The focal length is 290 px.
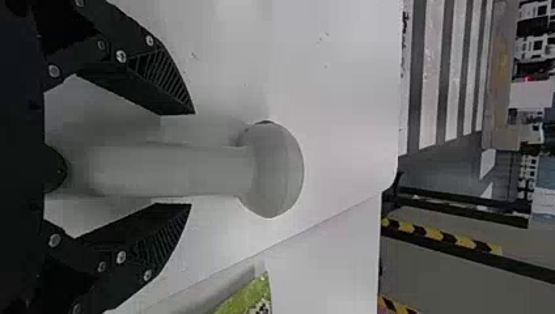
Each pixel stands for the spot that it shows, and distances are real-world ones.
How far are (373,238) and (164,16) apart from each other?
20.62 inches

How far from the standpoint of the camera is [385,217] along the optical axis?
7.460 ft

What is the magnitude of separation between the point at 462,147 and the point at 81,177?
4969 millimetres

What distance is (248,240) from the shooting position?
0.263 metres

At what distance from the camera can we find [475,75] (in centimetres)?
441.4

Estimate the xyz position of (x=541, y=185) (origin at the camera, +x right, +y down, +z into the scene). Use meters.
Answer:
(10.701, 1.213, 11.642)

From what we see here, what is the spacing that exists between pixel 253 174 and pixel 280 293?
0.768ft

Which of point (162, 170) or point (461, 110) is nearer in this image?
point (162, 170)

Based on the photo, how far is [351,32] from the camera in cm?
35.1

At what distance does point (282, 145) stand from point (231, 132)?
0.052m

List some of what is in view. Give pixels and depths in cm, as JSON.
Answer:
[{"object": "scanner", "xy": [196, 170], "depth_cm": 18.7}]

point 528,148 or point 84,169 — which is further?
point 528,148

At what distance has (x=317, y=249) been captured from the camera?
0.425 metres

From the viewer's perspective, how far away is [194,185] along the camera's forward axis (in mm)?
188

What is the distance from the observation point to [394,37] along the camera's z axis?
1.438 ft

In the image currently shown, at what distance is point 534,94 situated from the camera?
655.1 cm

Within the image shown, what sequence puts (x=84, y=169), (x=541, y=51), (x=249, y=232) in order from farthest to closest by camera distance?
(x=541, y=51) > (x=249, y=232) > (x=84, y=169)

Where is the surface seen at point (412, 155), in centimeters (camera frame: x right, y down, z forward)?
(124.7, -0.7, 270.0)
